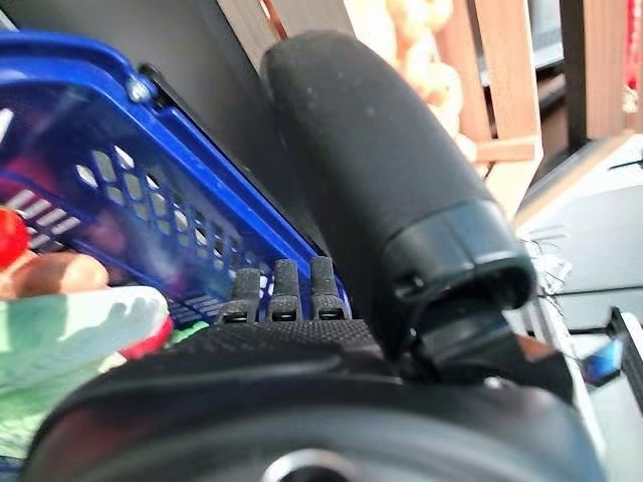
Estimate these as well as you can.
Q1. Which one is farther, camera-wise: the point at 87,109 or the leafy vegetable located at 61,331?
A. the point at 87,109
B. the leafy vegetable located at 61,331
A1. B

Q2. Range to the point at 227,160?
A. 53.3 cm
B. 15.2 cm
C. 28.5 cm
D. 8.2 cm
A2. C

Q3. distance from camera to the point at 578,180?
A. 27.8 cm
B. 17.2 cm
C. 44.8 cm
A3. C

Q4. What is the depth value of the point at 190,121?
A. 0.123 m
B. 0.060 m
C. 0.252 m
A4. C

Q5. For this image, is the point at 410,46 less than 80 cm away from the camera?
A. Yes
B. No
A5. A

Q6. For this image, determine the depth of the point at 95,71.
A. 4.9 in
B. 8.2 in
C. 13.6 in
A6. B

